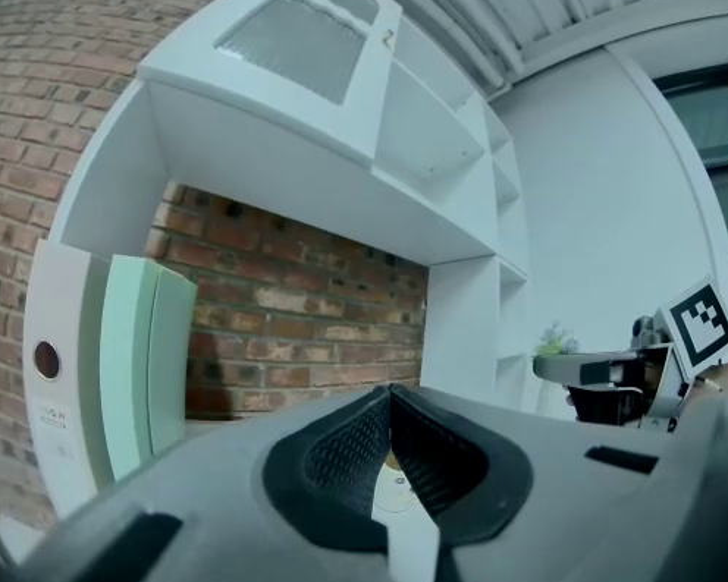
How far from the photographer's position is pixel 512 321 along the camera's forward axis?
2.191 ft

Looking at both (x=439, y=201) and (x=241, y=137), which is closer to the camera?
(x=241, y=137)

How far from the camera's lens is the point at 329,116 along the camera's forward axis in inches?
8.65

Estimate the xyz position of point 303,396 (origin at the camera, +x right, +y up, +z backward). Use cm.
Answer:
(-15.0, -25.9, -51.6)

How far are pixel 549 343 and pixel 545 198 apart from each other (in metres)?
0.860

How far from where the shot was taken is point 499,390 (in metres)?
0.651

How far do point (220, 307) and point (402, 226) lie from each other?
41.3cm

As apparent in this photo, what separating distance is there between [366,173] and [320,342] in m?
0.412

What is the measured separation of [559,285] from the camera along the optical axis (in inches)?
31.34

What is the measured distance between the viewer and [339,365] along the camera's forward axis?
577 millimetres

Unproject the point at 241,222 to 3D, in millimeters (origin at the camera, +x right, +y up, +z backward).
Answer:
(-276, 151, -453)

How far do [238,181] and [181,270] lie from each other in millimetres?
224

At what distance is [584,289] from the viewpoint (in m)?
0.702

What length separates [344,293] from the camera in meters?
0.596

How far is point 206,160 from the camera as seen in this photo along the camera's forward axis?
26.5cm

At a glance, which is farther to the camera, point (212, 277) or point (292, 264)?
point (292, 264)

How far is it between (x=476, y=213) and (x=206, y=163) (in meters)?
0.619

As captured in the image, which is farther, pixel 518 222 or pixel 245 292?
pixel 518 222

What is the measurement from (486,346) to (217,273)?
628 mm

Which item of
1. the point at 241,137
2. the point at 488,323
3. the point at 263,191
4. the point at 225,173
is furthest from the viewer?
the point at 488,323

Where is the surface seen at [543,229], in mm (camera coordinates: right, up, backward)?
(881, 296, -871)

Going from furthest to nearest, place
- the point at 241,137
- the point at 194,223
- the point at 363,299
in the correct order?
the point at 363,299, the point at 194,223, the point at 241,137

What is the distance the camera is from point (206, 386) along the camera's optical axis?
0.400 meters
